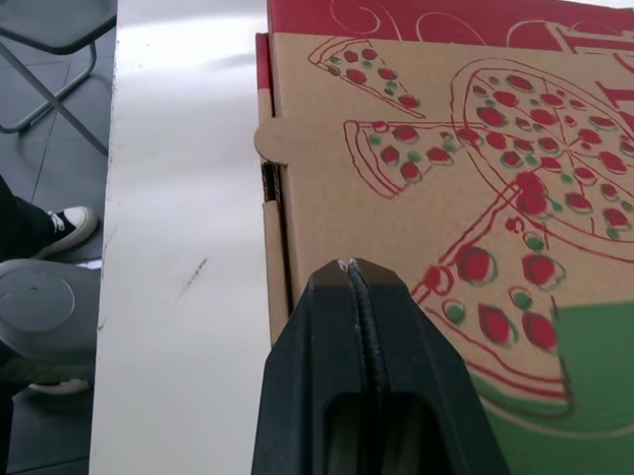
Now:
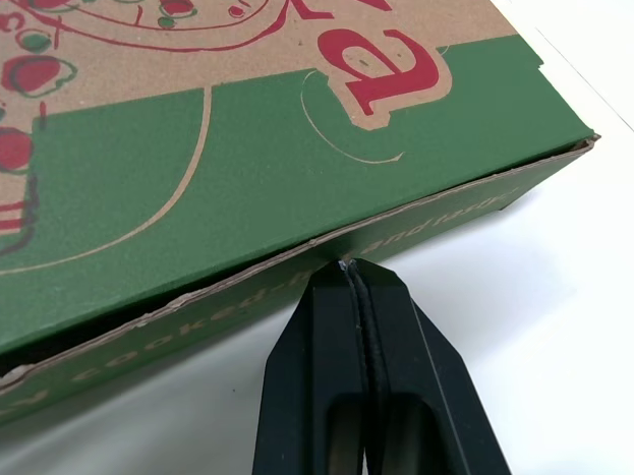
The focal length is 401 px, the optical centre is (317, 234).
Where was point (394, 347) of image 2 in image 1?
on the gripper
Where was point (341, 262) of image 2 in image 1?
on the gripper
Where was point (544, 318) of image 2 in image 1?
out of view
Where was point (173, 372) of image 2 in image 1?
out of view
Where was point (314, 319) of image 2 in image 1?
on the gripper
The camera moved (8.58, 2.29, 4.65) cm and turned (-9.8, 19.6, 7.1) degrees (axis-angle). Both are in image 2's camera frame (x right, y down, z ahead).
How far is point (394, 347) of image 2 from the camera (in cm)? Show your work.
Same point in image 1: it moves with the camera, so can't triangulate
Depth by eye: about 6.3 cm
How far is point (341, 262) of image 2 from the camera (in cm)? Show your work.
Same point in image 1: it moves with the camera, so can't triangulate
Depth by eye: about 9.2 cm
